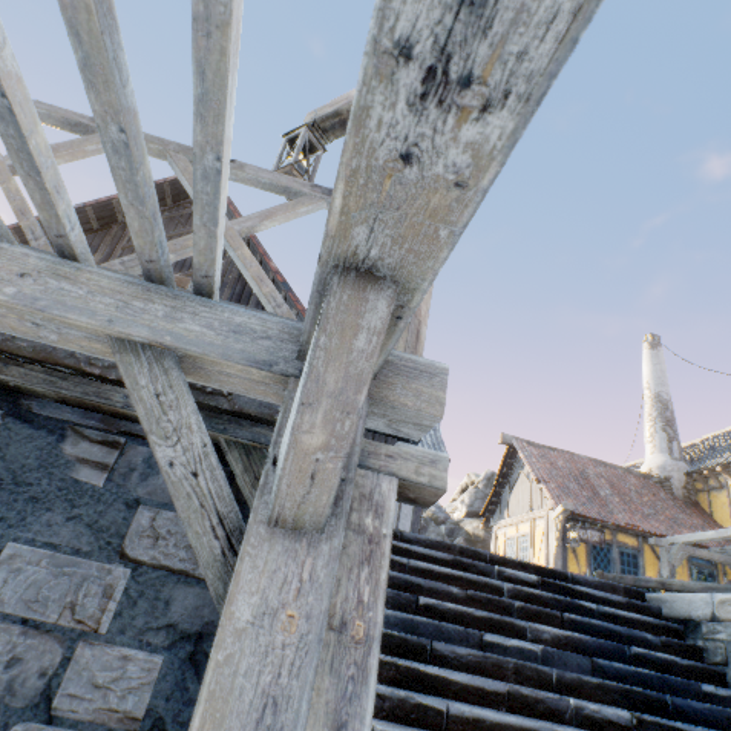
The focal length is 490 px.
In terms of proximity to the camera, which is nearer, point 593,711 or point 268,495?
point 268,495

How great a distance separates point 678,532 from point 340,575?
1720cm

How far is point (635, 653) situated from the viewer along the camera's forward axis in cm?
519

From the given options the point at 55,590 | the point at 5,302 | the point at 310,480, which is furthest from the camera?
the point at 55,590

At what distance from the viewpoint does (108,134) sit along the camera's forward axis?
103cm

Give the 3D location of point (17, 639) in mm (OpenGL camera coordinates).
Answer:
(-1224, -960, -1693)

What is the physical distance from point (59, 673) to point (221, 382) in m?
1.16

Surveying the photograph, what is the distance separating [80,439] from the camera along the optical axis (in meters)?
2.13

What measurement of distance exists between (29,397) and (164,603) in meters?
1.11

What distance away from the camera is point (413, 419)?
161 cm

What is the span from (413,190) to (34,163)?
95 cm

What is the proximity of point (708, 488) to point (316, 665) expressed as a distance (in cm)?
2079

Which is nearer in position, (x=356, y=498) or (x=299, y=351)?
(x=299, y=351)

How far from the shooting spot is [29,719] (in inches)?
62.6

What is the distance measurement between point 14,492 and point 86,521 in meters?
0.32

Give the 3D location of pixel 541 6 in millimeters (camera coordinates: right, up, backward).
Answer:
(207, 425, -580)

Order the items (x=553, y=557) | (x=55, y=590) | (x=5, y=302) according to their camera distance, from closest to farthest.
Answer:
(x=5, y=302) → (x=55, y=590) → (x=553, y=557)

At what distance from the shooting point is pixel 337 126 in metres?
4.43

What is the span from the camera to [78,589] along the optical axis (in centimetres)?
182

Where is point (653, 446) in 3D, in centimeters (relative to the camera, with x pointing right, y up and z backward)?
(1095, -308, -1931)

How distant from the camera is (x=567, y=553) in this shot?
14.6m

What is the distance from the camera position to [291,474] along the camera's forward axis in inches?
49.3

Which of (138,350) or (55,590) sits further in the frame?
(55,590)
